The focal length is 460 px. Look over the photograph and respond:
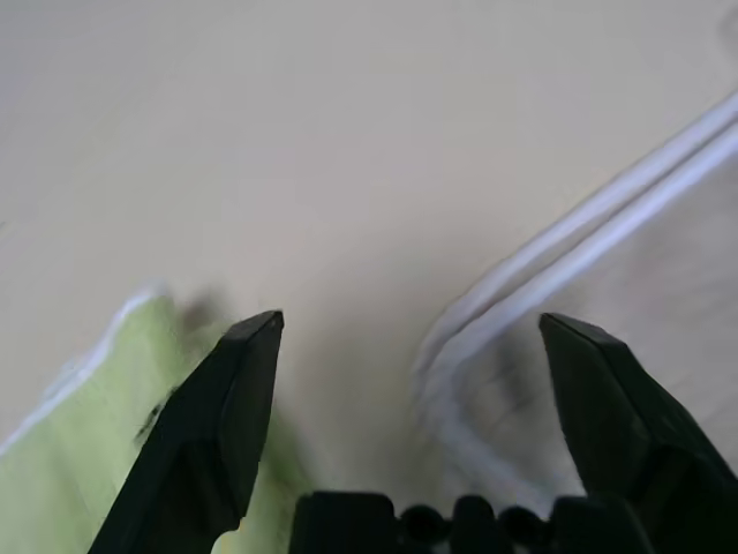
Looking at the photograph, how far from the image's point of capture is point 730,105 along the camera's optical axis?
0.717ft

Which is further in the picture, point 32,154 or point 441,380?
point 32,154

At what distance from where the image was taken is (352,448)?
7.97 inches

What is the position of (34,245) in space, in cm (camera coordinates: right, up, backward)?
(-22.7, 2.5, -30.8)

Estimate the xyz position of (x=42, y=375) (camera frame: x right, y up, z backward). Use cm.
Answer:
(-18.9, -5.4, -26.4)

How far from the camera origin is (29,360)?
0.886ft

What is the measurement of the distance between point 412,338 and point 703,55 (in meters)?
0.210

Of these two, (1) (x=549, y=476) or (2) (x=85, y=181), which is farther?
(2) (x=85, y=181)

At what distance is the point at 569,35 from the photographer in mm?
261

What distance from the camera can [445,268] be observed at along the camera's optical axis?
8.83 inches

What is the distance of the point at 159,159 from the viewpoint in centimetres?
31.0

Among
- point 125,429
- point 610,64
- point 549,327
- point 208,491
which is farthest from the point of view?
point 610,64

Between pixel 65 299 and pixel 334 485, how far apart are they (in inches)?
8.16

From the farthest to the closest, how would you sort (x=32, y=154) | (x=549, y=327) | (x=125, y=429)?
(x=32, y=154) → (x=125, y=429) → (x=549, y=327)

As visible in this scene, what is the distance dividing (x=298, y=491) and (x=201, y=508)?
140mm

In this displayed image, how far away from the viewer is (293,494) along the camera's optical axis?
200 mm

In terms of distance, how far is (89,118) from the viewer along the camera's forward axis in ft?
1.144

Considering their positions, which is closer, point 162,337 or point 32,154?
point 162,337

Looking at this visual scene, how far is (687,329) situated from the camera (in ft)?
0.599

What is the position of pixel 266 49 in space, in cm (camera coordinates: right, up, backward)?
(-7.3, 16.7, -32.6)

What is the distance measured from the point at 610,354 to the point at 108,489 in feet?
0.604

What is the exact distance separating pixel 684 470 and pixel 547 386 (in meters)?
0.123

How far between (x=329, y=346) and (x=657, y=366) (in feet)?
0.464
